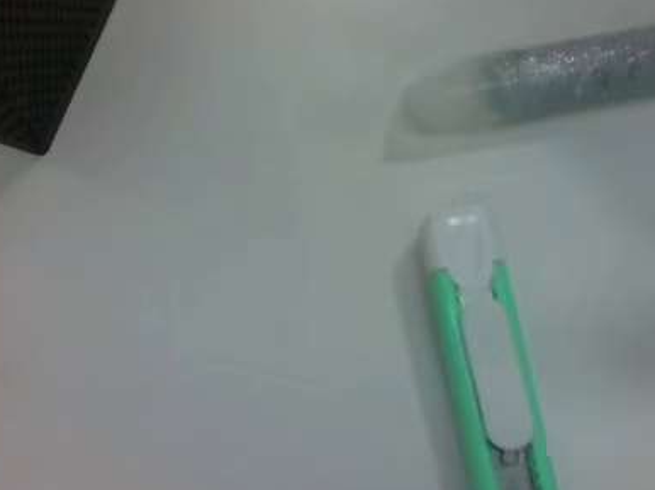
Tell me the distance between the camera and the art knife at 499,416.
About 201 mm
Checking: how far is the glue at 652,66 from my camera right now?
About 213 mm
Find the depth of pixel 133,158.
About 217 mm
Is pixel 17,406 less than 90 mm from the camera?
No
